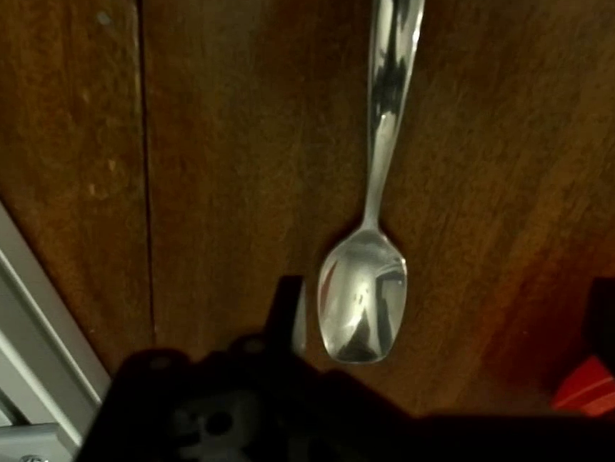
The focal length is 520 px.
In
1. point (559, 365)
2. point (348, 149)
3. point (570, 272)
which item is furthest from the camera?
point (559, 365)

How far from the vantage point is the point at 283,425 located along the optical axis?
9.8cm

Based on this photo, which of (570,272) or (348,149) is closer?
(348,149)

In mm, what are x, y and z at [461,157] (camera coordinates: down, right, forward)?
(-28, 59, 195)

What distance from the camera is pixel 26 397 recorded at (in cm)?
22.9

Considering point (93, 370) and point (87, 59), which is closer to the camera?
point (87, 59)

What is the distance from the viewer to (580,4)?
16.2 cm

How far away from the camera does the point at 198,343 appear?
0.867 ft

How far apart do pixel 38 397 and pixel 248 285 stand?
9.8 cm

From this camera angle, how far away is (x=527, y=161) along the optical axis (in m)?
0.194

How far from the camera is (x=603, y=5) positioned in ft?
0.530

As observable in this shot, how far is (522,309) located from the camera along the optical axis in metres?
0.239

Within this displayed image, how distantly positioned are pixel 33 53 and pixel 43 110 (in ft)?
0.066

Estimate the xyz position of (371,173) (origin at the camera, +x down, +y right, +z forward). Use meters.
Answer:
(-0.021, 0.023, 0.189)

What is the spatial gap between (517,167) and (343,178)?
67 millimetres

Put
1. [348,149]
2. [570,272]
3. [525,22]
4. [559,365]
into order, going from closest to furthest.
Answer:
[525,22], [348,149], [570,272], [559,365]

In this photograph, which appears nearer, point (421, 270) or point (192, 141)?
point (192, 141)

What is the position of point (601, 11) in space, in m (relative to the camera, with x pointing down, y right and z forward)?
(-0.070, 0.094, 0.163)

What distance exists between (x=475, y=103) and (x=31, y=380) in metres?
0.206

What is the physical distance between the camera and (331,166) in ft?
0.660

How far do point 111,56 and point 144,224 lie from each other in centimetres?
6.9

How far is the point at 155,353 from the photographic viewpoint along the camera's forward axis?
0.359 feet

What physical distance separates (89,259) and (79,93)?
0.077 metres
